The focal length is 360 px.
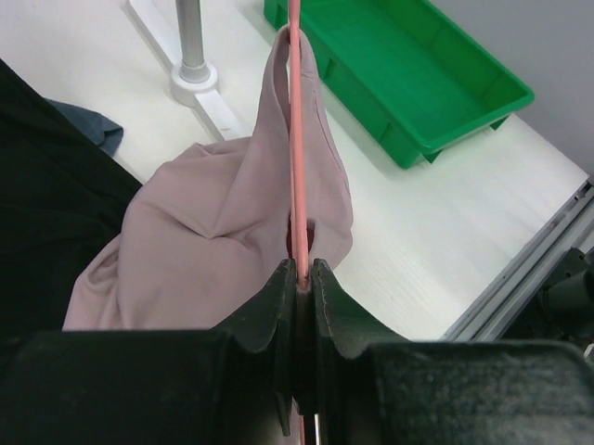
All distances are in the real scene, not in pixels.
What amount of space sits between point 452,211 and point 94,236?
0.389m

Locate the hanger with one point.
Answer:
[297,139]

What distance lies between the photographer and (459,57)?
0.568 metres

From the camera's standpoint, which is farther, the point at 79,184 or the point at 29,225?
the point at 79,184

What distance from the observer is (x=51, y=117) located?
0.320 metres

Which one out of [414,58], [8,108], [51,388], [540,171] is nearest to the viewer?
[51,388]

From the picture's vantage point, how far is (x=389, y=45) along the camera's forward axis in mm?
599

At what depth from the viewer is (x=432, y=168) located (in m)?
0.479

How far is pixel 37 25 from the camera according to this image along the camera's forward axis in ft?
1.496

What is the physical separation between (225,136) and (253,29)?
244 mm

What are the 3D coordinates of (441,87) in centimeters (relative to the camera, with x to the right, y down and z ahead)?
(22.1, -21.5, 57.1)

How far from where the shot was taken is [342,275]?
0.372 m

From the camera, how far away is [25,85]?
30.6cm

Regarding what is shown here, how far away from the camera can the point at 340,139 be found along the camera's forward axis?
18.43 inches

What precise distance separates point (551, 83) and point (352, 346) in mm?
675

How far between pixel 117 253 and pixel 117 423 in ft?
0.954

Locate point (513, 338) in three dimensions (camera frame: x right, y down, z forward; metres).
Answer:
(0.218, 0.119, 0.369)

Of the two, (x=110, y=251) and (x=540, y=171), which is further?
(x=540, y=171)
